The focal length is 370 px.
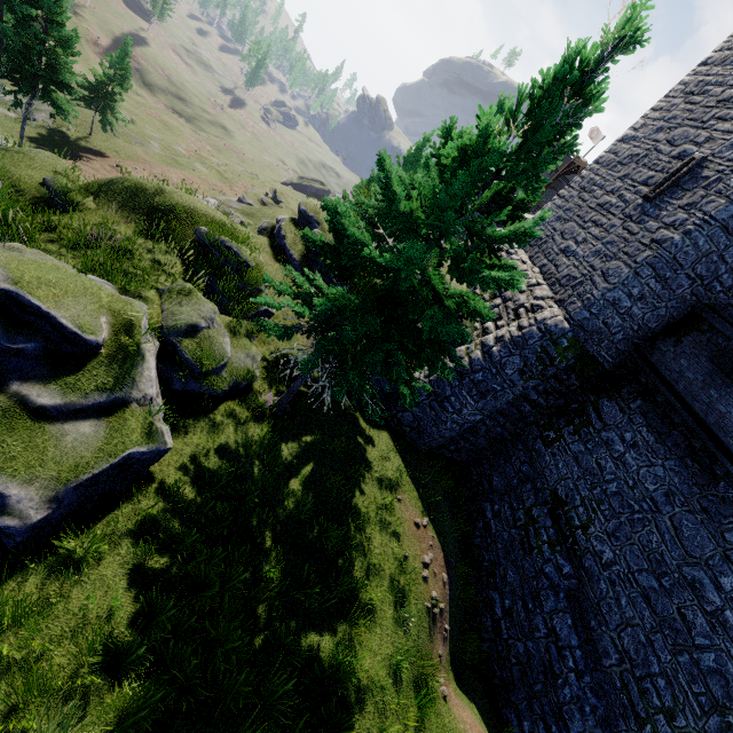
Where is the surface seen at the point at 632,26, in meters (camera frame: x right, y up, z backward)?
(4.40, 5.61, -6.05)

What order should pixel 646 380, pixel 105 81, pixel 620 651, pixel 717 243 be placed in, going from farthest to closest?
1. pixel 105 81
2. pixel 646 380
3. pixel 717 243
4. pixel 620 651

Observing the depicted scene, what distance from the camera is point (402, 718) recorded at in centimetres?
855

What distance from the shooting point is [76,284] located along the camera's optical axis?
336 inches

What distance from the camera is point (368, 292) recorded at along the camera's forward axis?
29.8 ft

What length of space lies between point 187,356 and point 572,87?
11145mm

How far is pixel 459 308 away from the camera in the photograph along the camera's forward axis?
9477 millimetres

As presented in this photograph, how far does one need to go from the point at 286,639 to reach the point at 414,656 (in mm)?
4009

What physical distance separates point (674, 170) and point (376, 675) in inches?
769

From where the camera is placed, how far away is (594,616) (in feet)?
39.4

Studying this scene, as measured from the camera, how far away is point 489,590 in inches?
555

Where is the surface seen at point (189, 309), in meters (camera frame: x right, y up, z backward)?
(-5.55, 1.78, -11.49)

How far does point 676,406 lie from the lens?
12648 mm

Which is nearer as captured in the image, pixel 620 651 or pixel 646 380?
pixel 620 651

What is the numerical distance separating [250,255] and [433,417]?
10.4 m

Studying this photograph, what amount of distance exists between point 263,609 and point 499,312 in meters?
14.5

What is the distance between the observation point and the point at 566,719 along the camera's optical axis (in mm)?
10766

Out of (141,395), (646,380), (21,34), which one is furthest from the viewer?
(21,34)

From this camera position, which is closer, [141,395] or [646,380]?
[141,395]

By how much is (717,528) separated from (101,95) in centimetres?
5366

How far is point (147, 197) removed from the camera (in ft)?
49.2

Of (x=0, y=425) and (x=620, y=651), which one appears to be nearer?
(x=0, y=425)

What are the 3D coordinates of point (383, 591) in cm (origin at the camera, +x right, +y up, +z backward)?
(47, -635, -1034)
